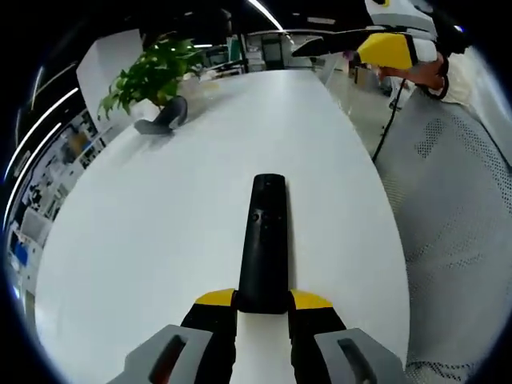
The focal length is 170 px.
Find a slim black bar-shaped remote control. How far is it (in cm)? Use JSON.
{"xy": [262, 294], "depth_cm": 10.3}
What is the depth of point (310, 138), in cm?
26.4
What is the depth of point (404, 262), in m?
0.120
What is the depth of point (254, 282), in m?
0.109
